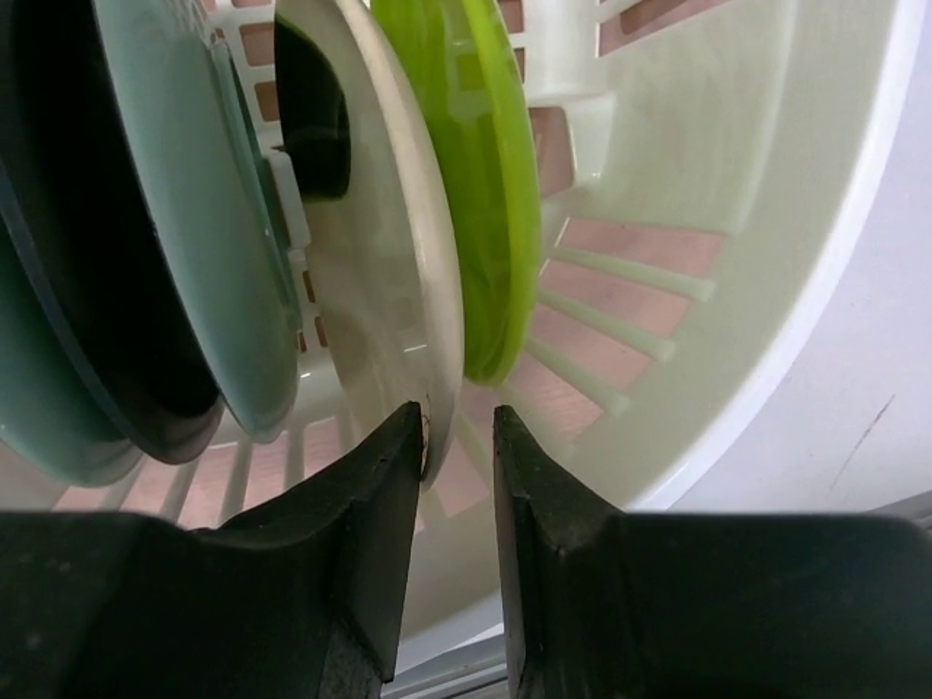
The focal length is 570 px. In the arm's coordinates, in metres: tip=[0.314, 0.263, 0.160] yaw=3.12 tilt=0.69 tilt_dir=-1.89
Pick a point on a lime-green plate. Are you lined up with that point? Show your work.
Lime-green plate: at (452, 44)
Spot straight below the gripper: (456, 418)
Error right in the image ~ 0.000 m
Error up in the image ~ 0.089 m
Image right, in the arm's axes = (cos(yaw), sin(yaw)) = (cos(3.12), sin(3.12)) = (-1.000, 0.022)
Image up, in the arm's axes = (-sin(yaw), cos(yaw)) = (-0.022, -1.000)
Move = error right * image right + error up * image up = 0.000 * (-1.000, 0.022) + 0.089 * (-0.022, -1.000) = (-0.002, -0.089) m
Target = tip + move = (0.314, 0.263) + (-0.002, -0.089) = (0.312, 0.174) m
Distance to move = sqrt((-0.002)**2 + (-0.089)**2) = 0.089 m
Lined up (within 0.02 m)? 0.089 >= 0.02, so no
